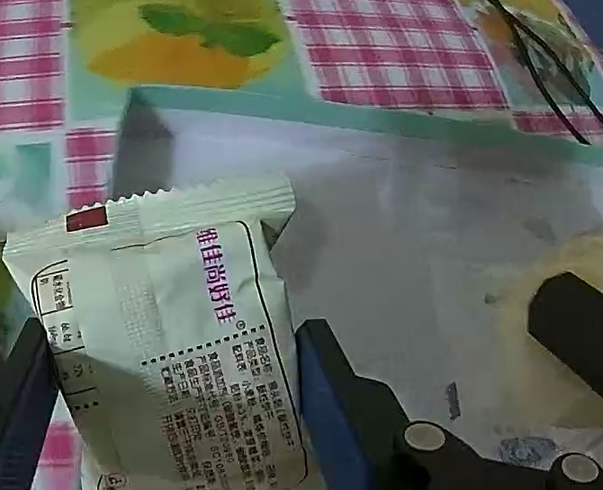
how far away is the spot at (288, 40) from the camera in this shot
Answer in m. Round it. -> ~0.27 meters.
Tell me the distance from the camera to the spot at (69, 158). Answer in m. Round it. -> ~0.21 meters.
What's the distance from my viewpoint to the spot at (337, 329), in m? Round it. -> ~0.21 meters.
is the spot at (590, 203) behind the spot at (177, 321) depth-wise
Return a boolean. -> True
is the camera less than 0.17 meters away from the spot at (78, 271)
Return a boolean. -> True
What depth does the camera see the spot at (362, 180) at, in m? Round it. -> ~0.25 meters.
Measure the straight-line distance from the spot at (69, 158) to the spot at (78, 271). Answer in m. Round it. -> ~0.13 meters.
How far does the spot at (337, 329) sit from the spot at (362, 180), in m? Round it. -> ~0.07 meters.
